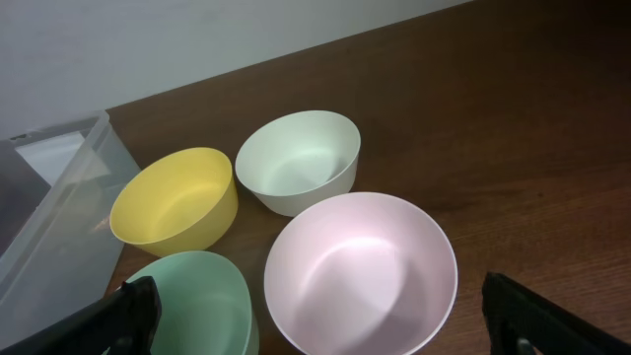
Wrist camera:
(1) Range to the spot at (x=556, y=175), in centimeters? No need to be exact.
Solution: About 27 centimeters.
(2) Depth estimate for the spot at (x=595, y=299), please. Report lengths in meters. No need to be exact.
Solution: About 0.20 meters.
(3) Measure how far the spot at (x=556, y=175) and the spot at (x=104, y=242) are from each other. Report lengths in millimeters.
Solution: About 403 millimeters.
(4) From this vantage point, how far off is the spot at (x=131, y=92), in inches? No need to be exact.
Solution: About 23 inches.
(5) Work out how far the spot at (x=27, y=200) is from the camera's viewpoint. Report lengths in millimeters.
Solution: About 402 millimeters.
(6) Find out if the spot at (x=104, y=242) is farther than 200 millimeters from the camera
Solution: Yes.
